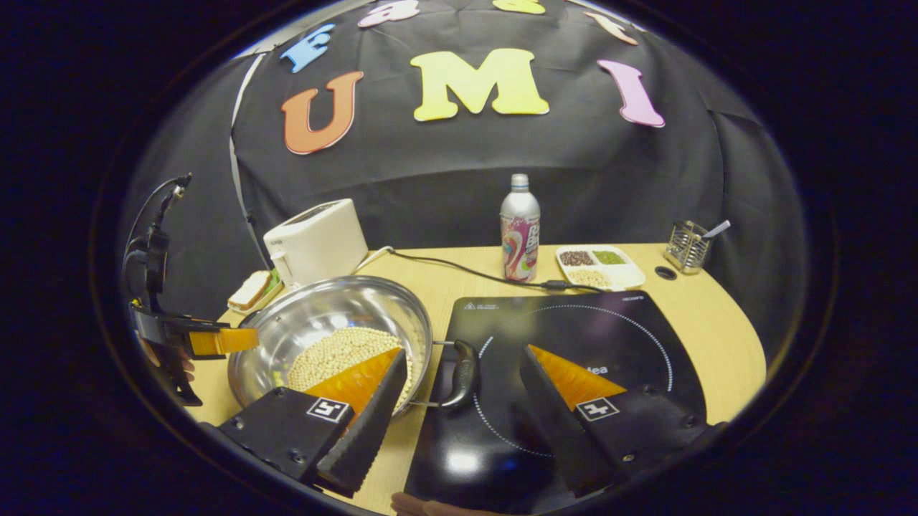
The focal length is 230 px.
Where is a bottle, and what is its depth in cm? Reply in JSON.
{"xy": [521, 212], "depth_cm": 33.0}
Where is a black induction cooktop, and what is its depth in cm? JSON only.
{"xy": [613, 348], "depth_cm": 18.1}
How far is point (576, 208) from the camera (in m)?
0.570
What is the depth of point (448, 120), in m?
0.494
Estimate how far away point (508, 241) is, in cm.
36.2
